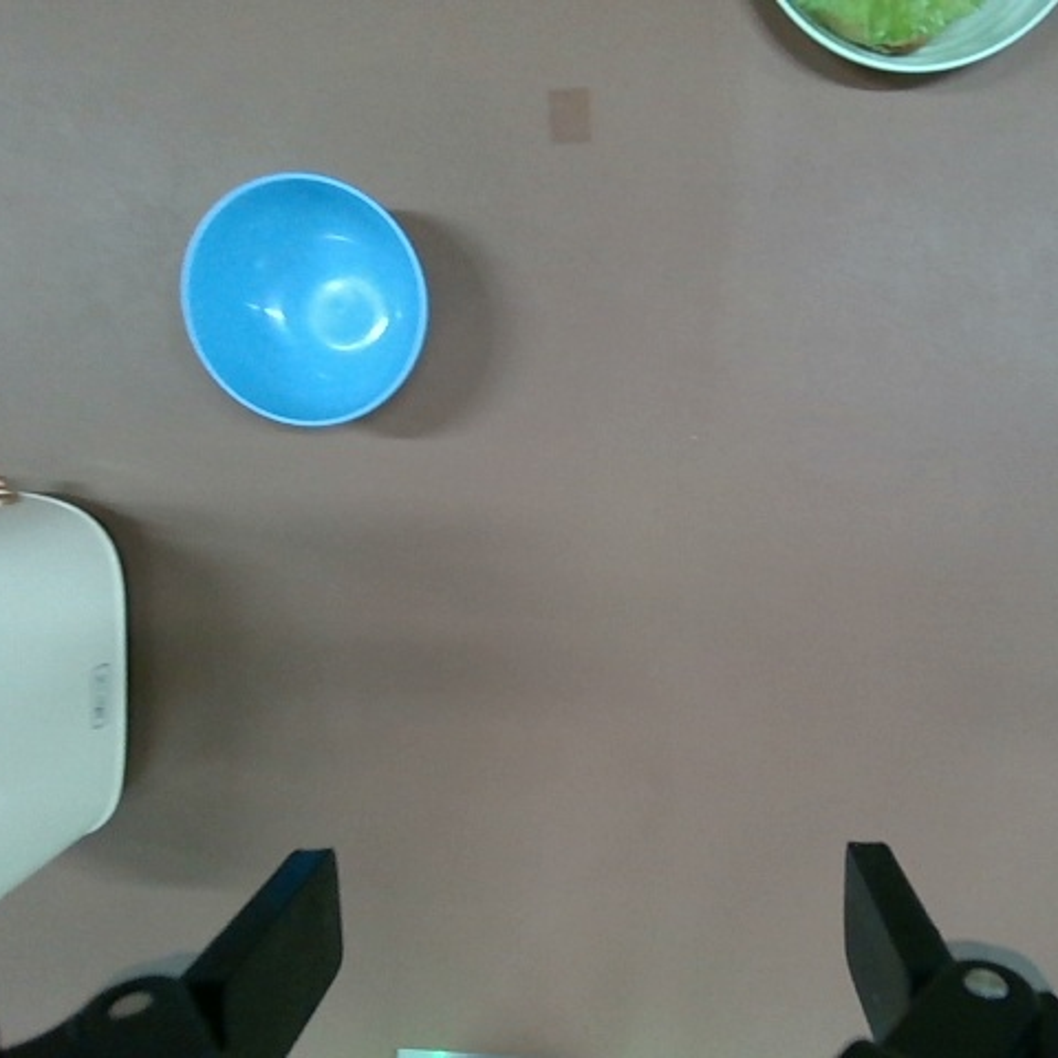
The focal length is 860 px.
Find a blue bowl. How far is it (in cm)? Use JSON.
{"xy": [303, 276], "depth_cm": 50.3}
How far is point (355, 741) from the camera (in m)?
0.572
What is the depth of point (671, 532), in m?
0.543
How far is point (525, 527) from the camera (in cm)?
54.3
